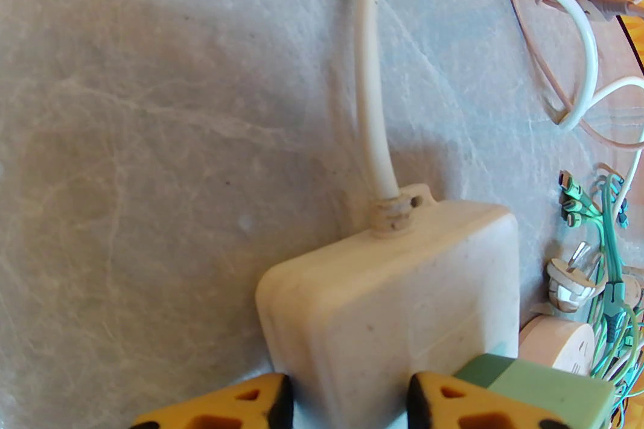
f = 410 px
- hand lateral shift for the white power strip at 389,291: 0.017 meters right
